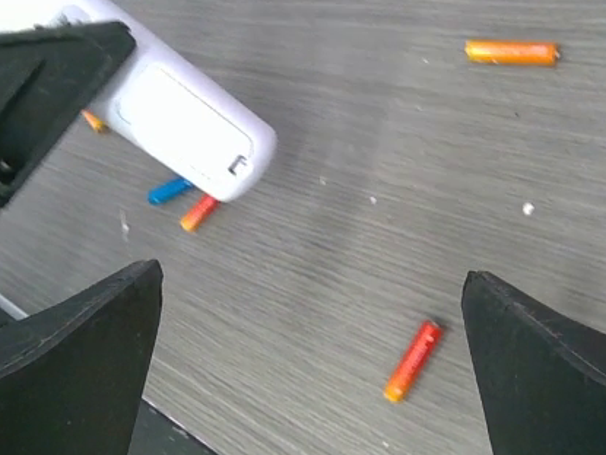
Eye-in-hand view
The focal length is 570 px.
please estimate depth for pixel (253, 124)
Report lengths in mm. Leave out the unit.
269
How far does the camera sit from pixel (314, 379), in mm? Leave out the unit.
311
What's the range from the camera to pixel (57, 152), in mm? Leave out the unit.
471
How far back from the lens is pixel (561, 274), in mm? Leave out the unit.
247
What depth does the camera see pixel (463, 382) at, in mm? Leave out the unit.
266
